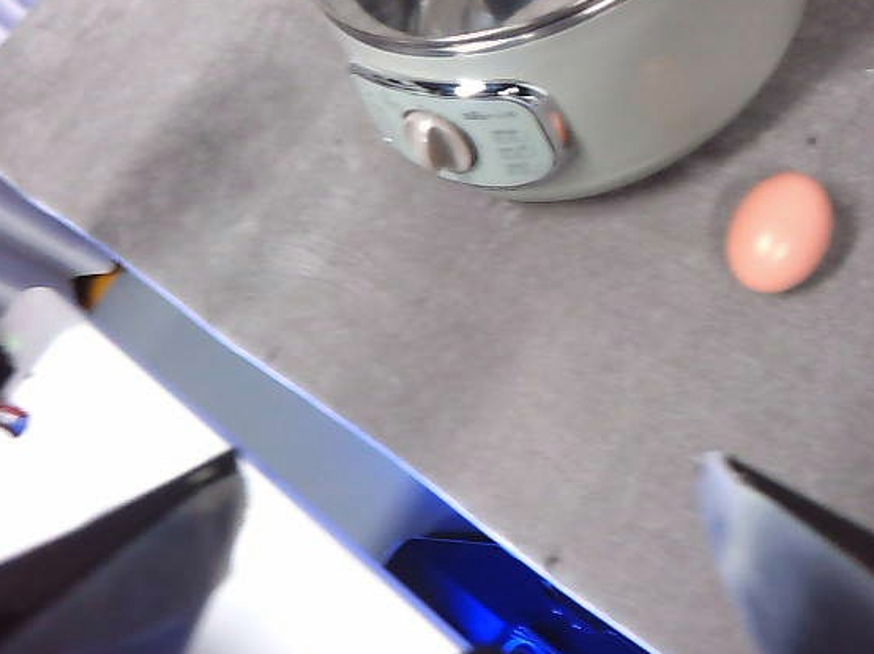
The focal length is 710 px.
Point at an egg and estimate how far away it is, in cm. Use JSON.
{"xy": [783, 221], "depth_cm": 32.2}
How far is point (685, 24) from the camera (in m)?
0.30
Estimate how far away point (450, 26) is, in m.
0.45
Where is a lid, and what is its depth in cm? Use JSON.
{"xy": [428, 3], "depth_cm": 44.6}
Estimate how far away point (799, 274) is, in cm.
32.2
